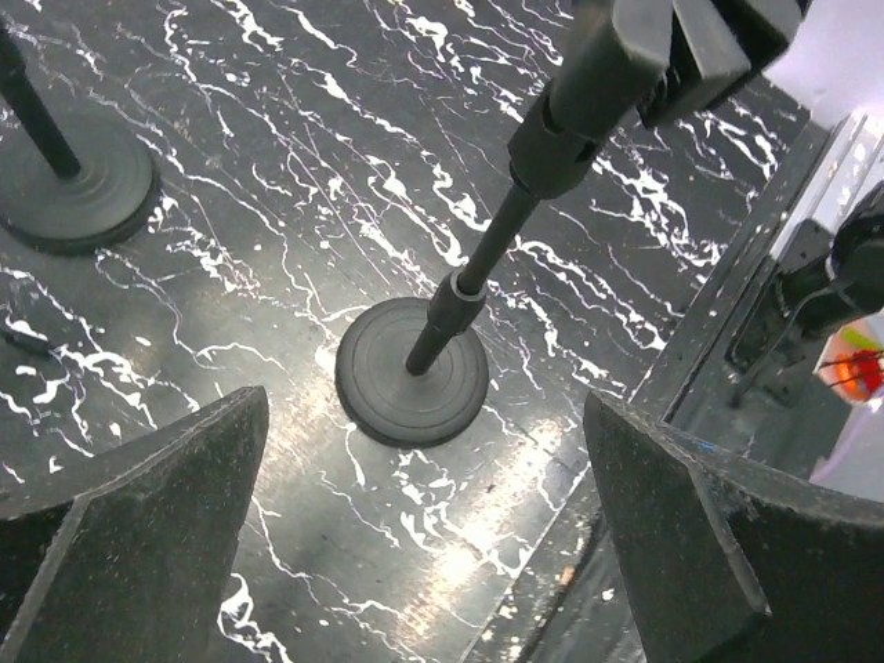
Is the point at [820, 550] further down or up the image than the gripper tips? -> Down.
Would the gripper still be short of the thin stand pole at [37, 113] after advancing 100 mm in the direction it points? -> Yep.
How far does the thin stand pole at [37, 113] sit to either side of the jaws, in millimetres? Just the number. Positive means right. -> -233
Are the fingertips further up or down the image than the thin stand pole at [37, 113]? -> Down.
